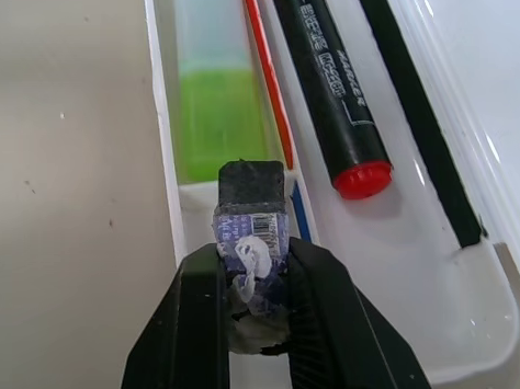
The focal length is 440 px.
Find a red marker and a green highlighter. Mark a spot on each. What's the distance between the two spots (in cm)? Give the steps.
Red marker: pixel (355, 156), depth ≈ 11.9 cm
Green highlighter: pixel (218, 128), depth ≈ 12.3 cm
Difference in the image plane ≈ 3.9 cm
Depth difference = 12.3 − 11.9 = 0.4 cm
Distance = √(difference in the image plane² + depth difference²) = √(3.9² + 0.4²) = 3.9 cm
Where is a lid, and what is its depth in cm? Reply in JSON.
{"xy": [504, 125], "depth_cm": 11.8}
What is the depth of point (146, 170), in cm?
13.8
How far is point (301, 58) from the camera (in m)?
0.136
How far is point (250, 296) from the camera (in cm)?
8.5
